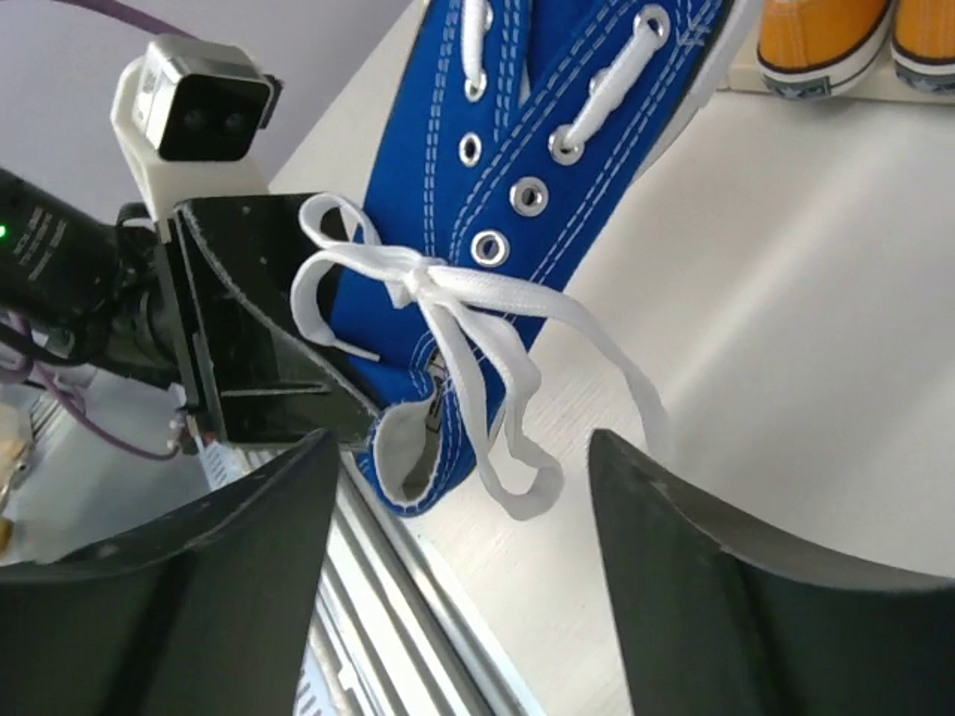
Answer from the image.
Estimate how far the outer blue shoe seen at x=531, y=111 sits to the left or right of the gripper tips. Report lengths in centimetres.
It comes to 1.8 cm right.
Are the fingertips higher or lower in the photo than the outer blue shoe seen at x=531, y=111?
The fingertips are lower in the photo.
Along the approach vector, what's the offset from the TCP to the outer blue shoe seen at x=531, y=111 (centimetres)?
7.1 cm or so.
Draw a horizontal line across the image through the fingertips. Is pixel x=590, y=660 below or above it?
Pixel x=590, y=660 appears below the fingertips in the image.
